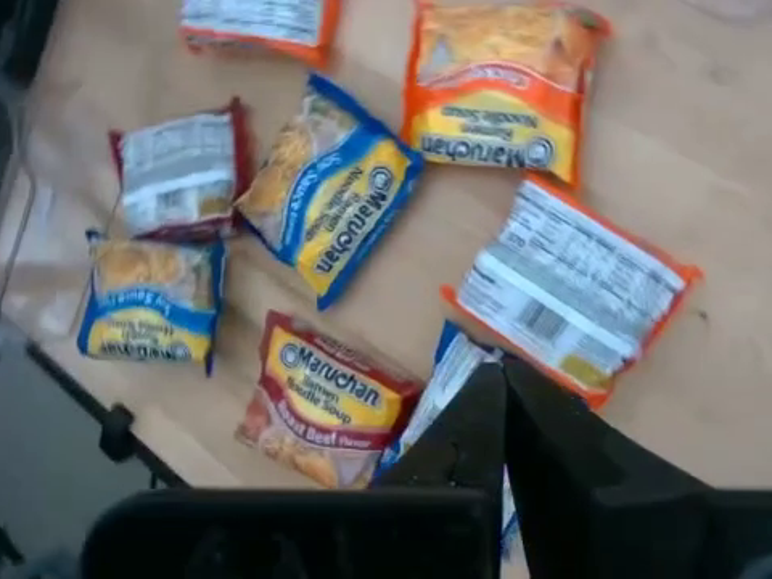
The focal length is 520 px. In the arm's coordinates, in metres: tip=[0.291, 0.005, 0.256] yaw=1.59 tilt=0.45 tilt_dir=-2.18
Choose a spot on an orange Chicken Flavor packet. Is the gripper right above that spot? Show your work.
Orange Chicken Flavor packet: pixel (500, 57)
Where the gripper would land: (600, 285)
Gap right in the image ~ -0.066 m
Gap up in the image ~ 0.147 m
Image right, in the arm's axes = (cos(yaw), sin(yaw)) = (cos(1.59), sin(1.59)) = (-0.019, 1.000)
Image up, in the arm's axes = (-sin(yaw), cos(yaw)) = (-1.000, -0.019)
Move = gap right * image right + gap up * image up = -0.066 * (-0.019, 1.000) + 0.147 * (-1.000, -0.019) = (-0.146, -0.069) m
Target = tip + move = (0.291, 0.005) + (-0.146, -0.069) = (0.145, -0.064) m
Distance to move = sqrt((-0.146)**2 + (-0.069)**2) = 0.161 m
Lined up (within 0.02 m)? 0.161 >= 0.02, so no
